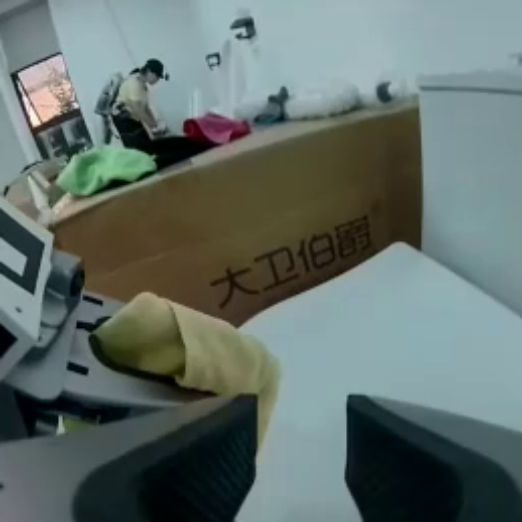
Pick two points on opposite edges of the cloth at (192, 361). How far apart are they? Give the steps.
Actual size ≈ 4.9 cm
Endpoints: (179, 386), (217, 319)
Size in pixels = √((217 - 179)² + (386 - 319)²) = 77 px
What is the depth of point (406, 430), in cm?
7.6
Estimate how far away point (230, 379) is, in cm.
18.4
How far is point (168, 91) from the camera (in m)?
3.169
